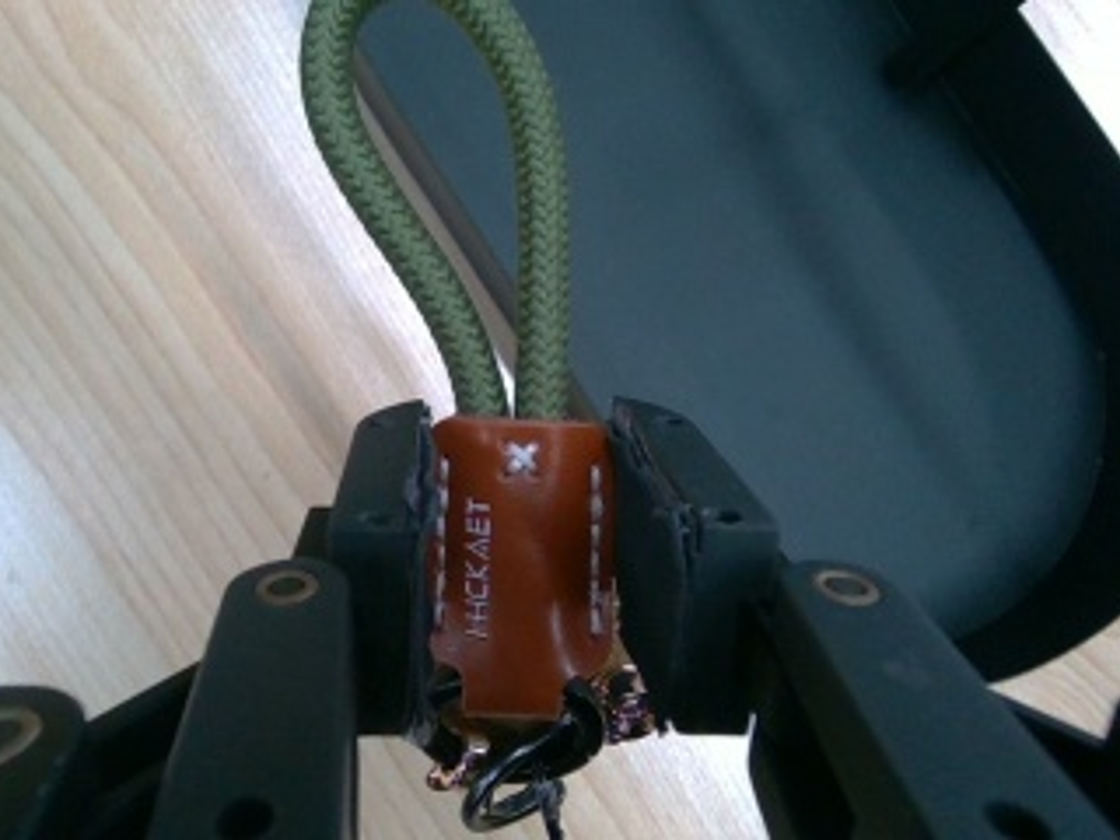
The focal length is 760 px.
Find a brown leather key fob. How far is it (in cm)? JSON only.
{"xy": [509, 561], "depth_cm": 9.2}
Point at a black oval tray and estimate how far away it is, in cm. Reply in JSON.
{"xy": [834, 264], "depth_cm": 22.1}
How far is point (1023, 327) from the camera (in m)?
0.223
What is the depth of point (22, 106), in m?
0.210
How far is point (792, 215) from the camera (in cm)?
22.1
